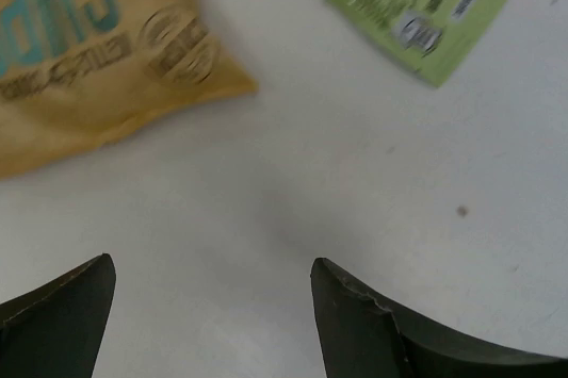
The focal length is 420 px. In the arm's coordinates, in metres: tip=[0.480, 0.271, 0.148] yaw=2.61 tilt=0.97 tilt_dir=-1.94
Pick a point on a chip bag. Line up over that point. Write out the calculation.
Chip bag: at (85, 49)
Spot straight below the gripper: (263, 260)
Gap right in the picture ~ -0.098 m
Gap up in the picture ~ 0.122 m
Picture right, in the arm's axes = (cos(yaw), sin(yaw)) = (cos(2.61), sin(2.61)) = (-0.862, 0.507)
Picture up, in the arm's axes = (-sin(yaw), cos(yaw)) = (-0.507, -0.862)
Move = gap right * picture right + gap up * picture up = -0.098 * (-0.862, 0.507) + 0.122 * (-0.507, -0.862) = (0.023, -0.155) m
Goal = tip + move = (0.480, 0.271) + (0.023, -0.155) = (0.503, 0.116) m
Distance to move = sqrt(0.023**2 + (-0.155)**2) = 0.157 m
Lined up before the move (within 0.02 m)? 0.157 >= 0.02, so no
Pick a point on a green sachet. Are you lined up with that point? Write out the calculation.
Green sachet: at (426, 10)
Spot straight below the gripper: (263, 260)
Gap right in the picture ~ 0.100 m
Gap up in the picture ~ 0.150 m
Picture right, in the arm's axes = (cos(yaw), sin(yaw)) = (cos(2.61), sin(2.61)) = (-0.862, 0.507)
Picture up, in the arm's axes = (-sin(yaw), cos(yaw)) = (-0.507, -0.862)
Move = gap right * picture right + gap up * picture up = 0.100 * (-0.862, 0.507) + 0.150 * (-0.507, -0.862) = (-0.162, -0.079) m
Goal = tip + move = (0.480, 0.271) + (-0.162, -0.079) = (0.318, 0.192) m
Distance to move = sqrt((-0.162)**2 + (-0.079)**2) = 0.180 m
Lined up (within 0.02 m)? 0.180 >= 0.02, so no
